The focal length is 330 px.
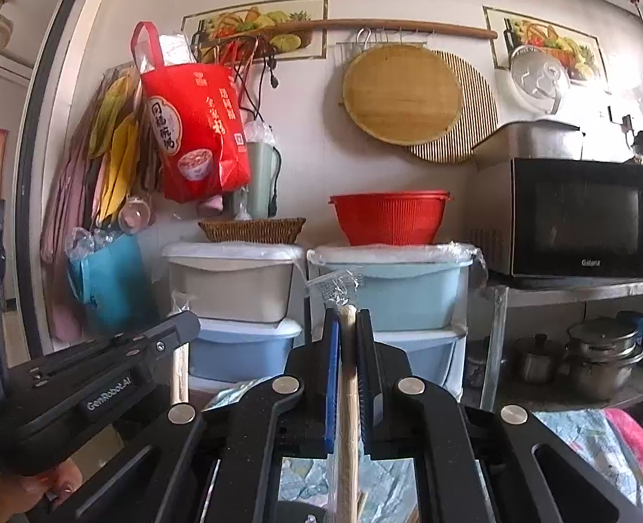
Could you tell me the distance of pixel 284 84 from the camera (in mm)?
978

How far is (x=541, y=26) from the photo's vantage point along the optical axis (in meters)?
0.844

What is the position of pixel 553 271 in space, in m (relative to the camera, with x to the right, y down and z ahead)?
(0.480, 0.030, 0.574)

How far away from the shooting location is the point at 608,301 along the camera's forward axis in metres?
0.907

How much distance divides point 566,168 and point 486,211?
0.832ft

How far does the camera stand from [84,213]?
3.224 ft

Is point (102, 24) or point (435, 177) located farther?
point (102, 24)

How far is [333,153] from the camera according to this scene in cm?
98.4

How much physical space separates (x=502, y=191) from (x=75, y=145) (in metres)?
1.454

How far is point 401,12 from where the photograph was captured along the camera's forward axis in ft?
2.977

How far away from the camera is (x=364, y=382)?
83 mm

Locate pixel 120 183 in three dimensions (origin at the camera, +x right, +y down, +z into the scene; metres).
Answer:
(-0.694, -0.252, 0.972)

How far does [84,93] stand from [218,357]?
1.303 meters

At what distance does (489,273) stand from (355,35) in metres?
0.870

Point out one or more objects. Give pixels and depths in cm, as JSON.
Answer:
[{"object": "microwave", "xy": [578, 218], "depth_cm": 54.0}]

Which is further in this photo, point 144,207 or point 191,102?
point 144,207

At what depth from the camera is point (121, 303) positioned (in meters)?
0.918

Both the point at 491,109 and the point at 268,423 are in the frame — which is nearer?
the point at 268,423
